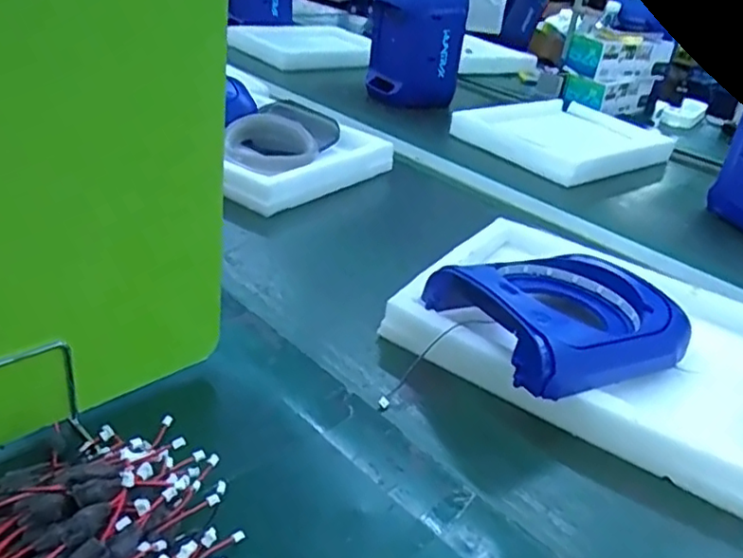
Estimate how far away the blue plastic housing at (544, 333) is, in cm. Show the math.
Endpoints: (427, 309), (656, 287)
True span ≈ 22.1 cm
Apparent span = √((656 − 427)² + (309 − 287)²) = 230 px
Focal length ≈ 630 px
Depth = focal length × true span / apparent span = 630 × 22.1 / 230 = 60.5 cm
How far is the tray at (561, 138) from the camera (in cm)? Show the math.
Endpoints: (450, 124), (674, 147)
True span ≈ 42.8 cm
Apparent span = √((674 − 450)² + (147 − 124)²) = 225 px
Depth = focal length × true span / apparent span = 630 × 42.8 / 225 = 119.8 cm
